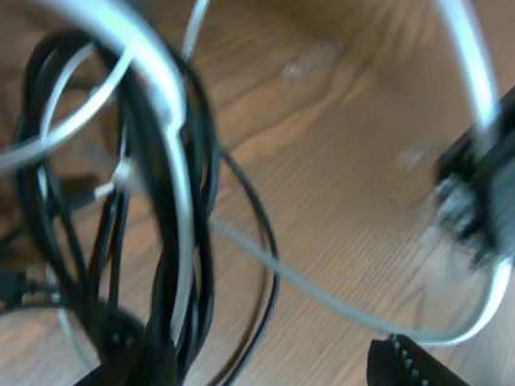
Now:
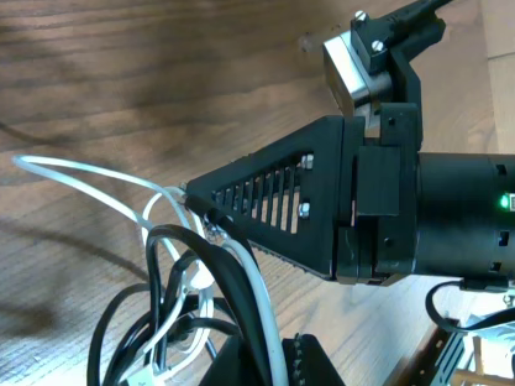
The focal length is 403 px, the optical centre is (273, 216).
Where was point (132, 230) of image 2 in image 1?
hidden
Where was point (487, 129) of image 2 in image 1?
out of view
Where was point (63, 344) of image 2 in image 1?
out of view
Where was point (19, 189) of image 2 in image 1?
out of view
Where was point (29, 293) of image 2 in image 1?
out of view
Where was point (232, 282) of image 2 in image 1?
on the gripper
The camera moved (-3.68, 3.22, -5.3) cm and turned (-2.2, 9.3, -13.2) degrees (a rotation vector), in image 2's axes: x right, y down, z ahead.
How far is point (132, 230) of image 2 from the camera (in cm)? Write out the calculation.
Match in image 1: hidden, so can't triangulate
Depth by eye ≈ 24.6 cm
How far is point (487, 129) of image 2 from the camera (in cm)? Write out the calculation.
Match in image 1: out of view, so can't triangulate
Depth by eye ≈ 74.6 cm
